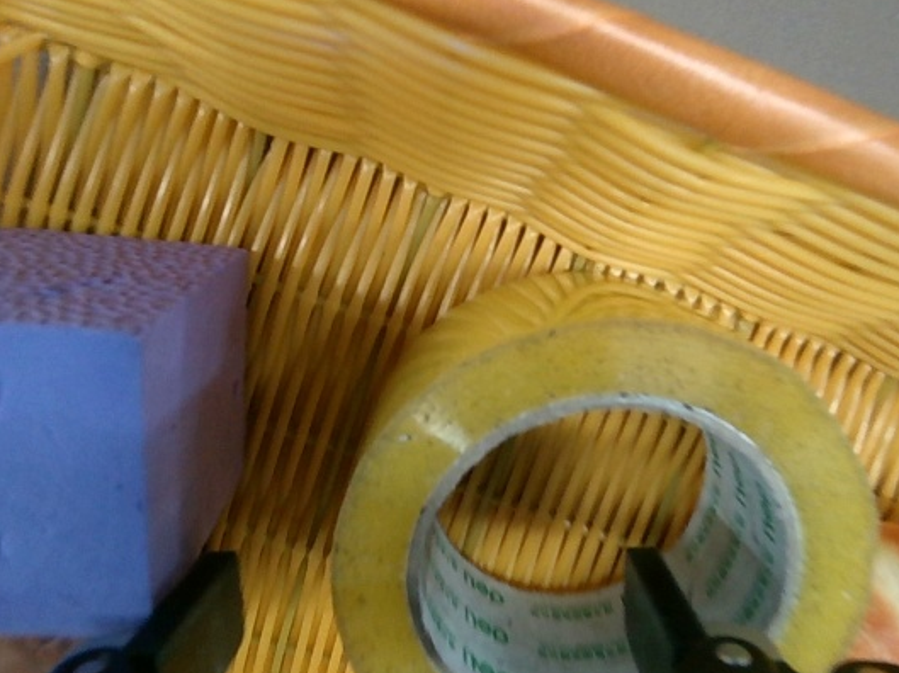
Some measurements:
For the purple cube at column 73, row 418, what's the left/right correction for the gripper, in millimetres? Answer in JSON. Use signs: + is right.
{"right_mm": -56}
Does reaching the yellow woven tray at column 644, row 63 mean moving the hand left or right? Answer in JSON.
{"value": "right"}
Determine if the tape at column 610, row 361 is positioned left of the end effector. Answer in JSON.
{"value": false}
